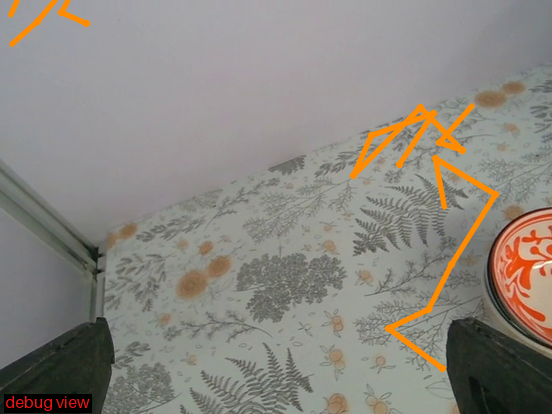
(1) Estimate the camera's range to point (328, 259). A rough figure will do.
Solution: 44 centimeters.
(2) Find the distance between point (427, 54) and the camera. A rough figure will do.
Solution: 50 centimeters.
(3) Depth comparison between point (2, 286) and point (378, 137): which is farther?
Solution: Point (378, 137).
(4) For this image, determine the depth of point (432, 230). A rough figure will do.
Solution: 43 centimeters.
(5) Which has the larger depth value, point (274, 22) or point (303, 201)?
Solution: Point (303, 201).
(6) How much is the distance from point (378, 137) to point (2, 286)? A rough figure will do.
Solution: 51 centimeters.
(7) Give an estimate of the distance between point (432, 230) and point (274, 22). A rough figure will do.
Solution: 30 centimeters.
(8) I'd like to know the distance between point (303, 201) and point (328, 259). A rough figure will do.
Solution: 10 centimeters.
